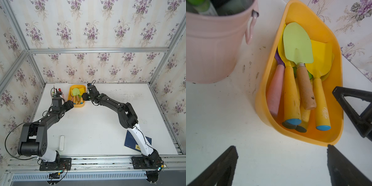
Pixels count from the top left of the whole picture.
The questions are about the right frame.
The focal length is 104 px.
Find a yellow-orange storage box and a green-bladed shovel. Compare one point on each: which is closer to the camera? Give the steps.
Yellow-orange storage box: at (261, 100), depth ≈ 12.1 cm
Green-bladed shovel: at (296, 46), depth ≈ 23.3 cm
Compare the depths: 12.1 < 23.3
Closer to the camera: yellow-orange storage box
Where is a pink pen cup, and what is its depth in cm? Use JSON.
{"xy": [193, 48], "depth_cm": 8.2}
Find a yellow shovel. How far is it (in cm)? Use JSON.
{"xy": [320, 103], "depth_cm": 19.8}
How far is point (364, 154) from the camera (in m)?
0.33
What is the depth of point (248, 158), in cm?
15.5
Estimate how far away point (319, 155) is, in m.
0.23
